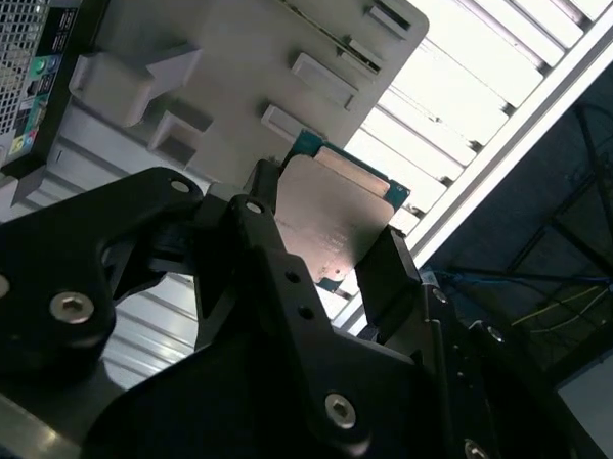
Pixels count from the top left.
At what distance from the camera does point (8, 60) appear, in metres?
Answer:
about 0.252 m
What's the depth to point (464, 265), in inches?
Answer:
about 54.1 in
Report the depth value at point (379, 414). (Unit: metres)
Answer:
about 0.072 m
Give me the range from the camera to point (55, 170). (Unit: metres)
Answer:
about 0.372 m
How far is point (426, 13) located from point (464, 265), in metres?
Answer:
about 1.181 m
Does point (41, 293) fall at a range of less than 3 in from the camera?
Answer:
yes
